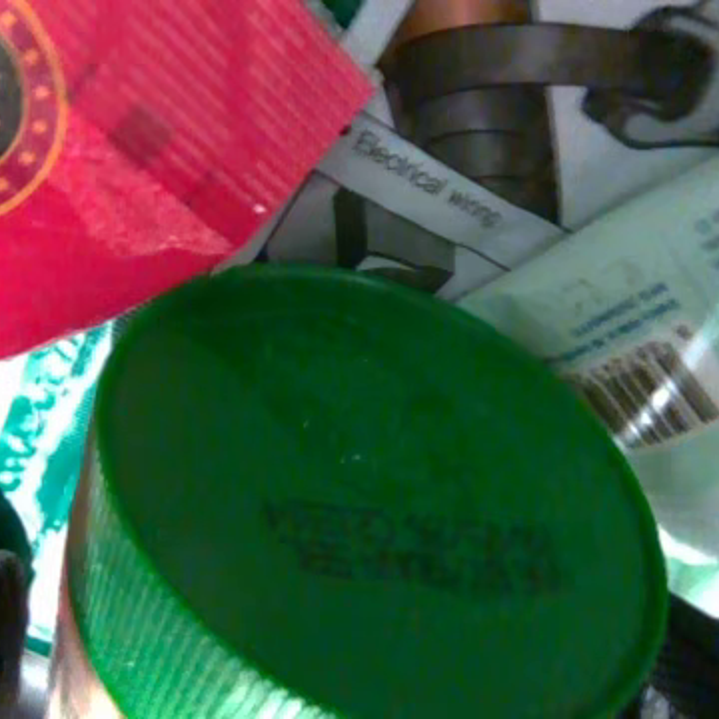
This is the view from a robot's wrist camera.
For alignment with the green ribbed lid at <364, 550>, how should the TCP move sideways and vertically in the tool frame in millimeters? Just the number. Count right and down as positive.
(8, -28)

Up or down, and how much, to bring the fingers in line with the barcode at <644, 392> in the wrist camera picture in millimeters? Just the number. Positive means down.
-29

